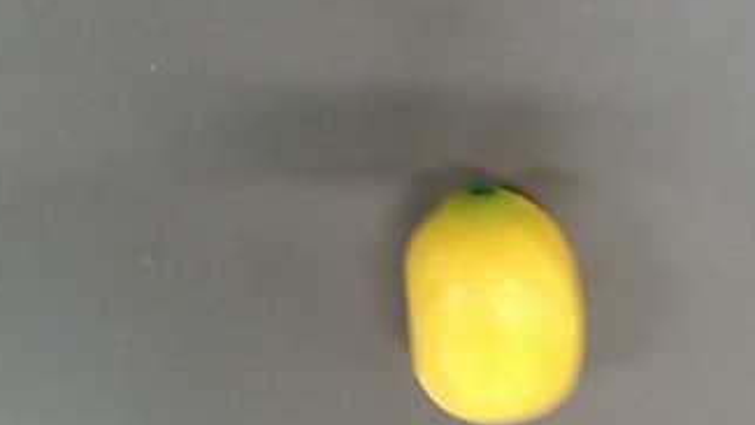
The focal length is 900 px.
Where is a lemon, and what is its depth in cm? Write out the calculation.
Location: (491, 305)
Edge pixels: (408, 312), (584, 298)
Size in pixels = sqrt((584 - 408)^2 + (312 - 298)^2) = 177 px
Actual size: about 6.2 cm
Depth = focal length * actual size / size in pixels = 900 * 6.2 / 177 = 31.5 cm
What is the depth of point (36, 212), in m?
0.36
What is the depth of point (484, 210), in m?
0.31
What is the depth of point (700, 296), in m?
0.35
